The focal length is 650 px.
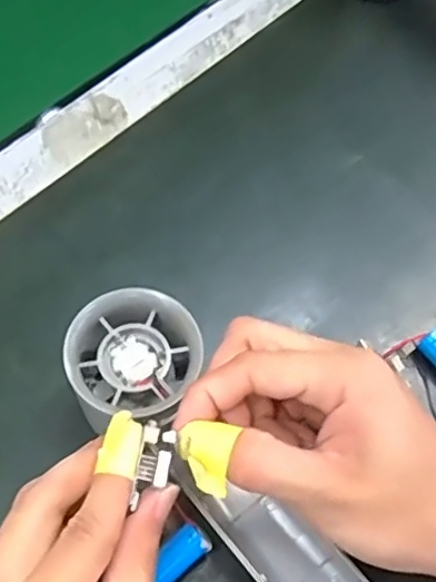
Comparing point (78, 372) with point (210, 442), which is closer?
point (210, 442)

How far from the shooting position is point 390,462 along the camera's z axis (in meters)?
0.232

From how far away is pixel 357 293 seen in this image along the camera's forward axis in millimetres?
353

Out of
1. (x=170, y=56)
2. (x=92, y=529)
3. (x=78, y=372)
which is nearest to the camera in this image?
(x=92, y=529)

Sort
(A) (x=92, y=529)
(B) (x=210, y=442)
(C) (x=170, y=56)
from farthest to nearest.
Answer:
(C) (x=170, y=56) > (B) (x=210, y=442) > (A) (x=92, y=529)

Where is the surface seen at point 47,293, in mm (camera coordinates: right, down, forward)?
(-90, 2, 336)

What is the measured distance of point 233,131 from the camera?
39.5 cm

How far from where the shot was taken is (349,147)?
39.2cm

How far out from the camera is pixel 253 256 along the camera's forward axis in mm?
361

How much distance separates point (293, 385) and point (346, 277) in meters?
0.128

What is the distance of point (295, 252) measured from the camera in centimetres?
36.2

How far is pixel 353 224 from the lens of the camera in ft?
1.210

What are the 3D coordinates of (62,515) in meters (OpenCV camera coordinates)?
(-0.055, 0.080, 0.221)

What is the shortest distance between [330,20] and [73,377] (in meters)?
0.308

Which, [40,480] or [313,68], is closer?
[40,480]

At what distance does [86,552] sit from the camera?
20.6cm

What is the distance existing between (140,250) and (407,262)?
0.142 metres

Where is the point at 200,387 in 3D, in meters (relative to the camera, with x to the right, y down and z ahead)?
(-0.007, 0.037, 0.245)

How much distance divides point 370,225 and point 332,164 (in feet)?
0.143

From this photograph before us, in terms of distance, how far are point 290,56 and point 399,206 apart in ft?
0.413

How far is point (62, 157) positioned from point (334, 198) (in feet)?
0.511

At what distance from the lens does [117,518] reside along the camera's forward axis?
8.47 inches

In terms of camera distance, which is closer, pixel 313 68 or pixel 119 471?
pixel 119 471
